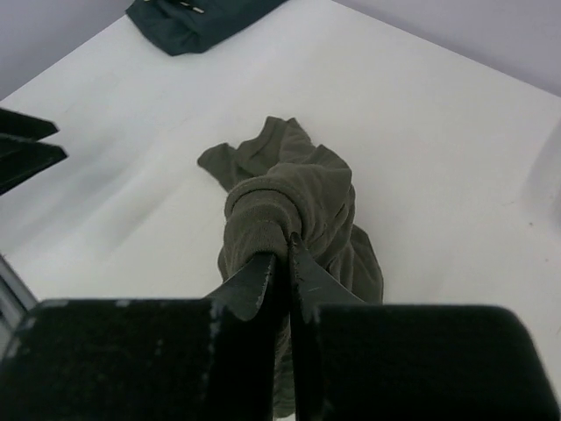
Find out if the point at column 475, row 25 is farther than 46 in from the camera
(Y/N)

N

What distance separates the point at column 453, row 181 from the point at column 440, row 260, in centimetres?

~13.0 cm

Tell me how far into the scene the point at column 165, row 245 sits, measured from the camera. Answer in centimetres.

~48.8 cm

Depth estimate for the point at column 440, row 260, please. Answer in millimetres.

~447 mm

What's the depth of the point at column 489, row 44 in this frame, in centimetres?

~53.4 cm

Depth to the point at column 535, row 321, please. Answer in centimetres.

~39.9 cm

